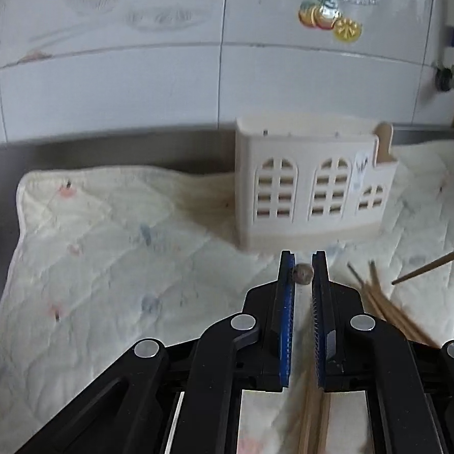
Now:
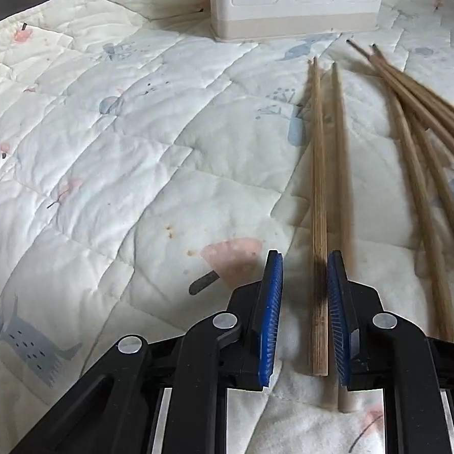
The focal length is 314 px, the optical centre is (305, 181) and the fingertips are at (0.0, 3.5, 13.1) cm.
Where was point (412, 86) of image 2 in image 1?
[393, 316]
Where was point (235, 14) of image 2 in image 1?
[256, 231]
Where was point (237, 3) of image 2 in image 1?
[257, 223]
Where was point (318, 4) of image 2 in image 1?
[327, 223]
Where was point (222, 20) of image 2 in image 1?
[245, 233]
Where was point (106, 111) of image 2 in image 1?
[148, 309]
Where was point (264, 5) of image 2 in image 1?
[281, 226]
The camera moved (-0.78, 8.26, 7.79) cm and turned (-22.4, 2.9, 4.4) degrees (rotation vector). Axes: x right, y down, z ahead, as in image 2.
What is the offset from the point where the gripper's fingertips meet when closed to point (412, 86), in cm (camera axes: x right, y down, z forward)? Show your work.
Same point in image 1: (393, 316)
Lens distortion: too large to triangulate
Depth ≈ 22.9 cm
Right of the camera ≈ 8.4 cm
Down from the camera ≈ -7.5 cm
Offset = (right, down, depth) - fingertips = (8.4, -7.5, 22.9) - (0.0, 3.5, 13.1) = (8.4, -11.0, 9.8) cm
Is that point where the fingertips would close? no
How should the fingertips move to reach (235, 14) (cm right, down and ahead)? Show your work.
Same point in image 1: (256, 231)
Lens distortion: too large to triangulate
Depth ≈ 26.0 cm
Right of the camera ≈ -6.5 cm
Down from the camera ≈ -15.7 cm
Offset = (right, down, depth) - fingertips = (-6.5, -15.7, 26.0) - (0.0, 3.5, 13.1) = (-6.5, -19.2, 12.9) cm
Is that point where the fingertips would close? no
